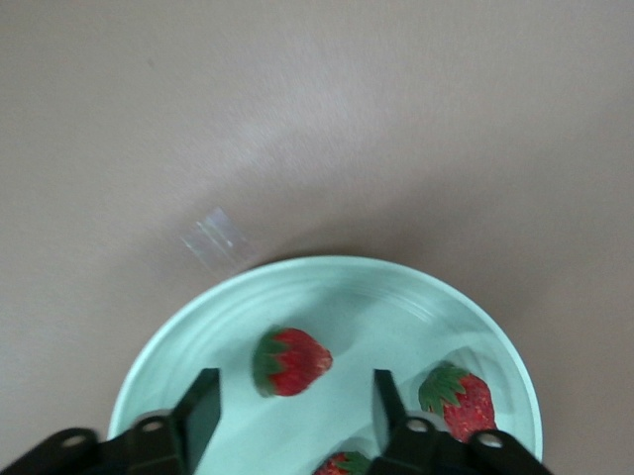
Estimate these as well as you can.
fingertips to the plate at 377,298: 0.055 m
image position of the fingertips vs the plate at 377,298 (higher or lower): lower
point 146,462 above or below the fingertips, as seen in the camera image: below
